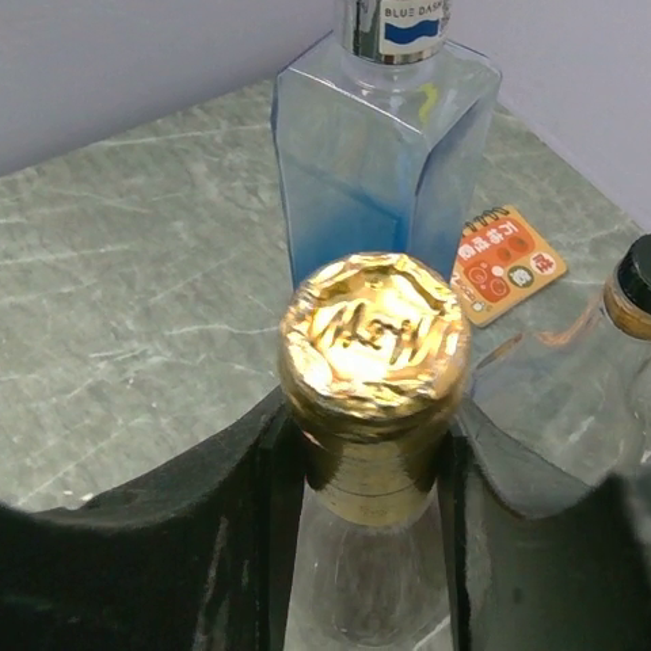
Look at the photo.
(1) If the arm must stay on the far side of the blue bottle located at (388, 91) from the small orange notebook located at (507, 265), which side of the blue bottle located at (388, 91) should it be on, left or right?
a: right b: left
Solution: b
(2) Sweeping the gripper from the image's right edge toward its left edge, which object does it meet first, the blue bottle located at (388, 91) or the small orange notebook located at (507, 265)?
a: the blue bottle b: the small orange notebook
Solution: b
